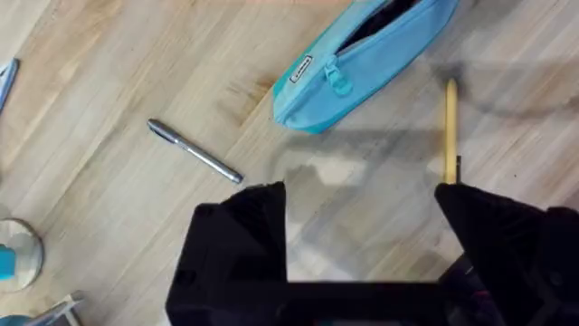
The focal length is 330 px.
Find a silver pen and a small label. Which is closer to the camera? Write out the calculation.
Silver pen: pixel (159, 128), depth ≈ 41.6 cm
Small label: pixel (302, 67), depth ≈ 34.5 cm
Compare the depths: 34.5 < 41.6
Closer to the camera: small label
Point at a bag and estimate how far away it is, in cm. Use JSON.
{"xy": [383, 31], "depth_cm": 28.1}
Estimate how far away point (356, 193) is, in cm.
38.2
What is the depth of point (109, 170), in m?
0.439
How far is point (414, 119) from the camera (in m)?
0.369
